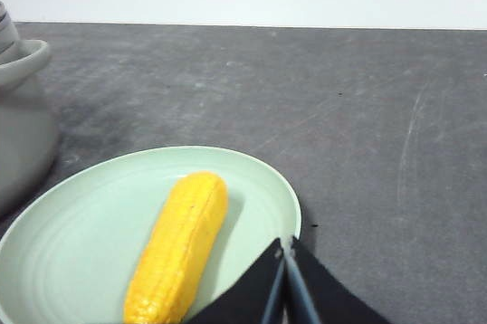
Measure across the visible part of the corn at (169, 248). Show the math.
Real size ~ 3.8 cm
Edge pixels: (149, 241), (206, 262)
Size in pixels = sqrt((206 - 149)**2 + (262 - 241)**2) = 61 px
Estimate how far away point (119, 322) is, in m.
0.243
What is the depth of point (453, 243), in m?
0.294
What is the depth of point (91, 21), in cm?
81.9
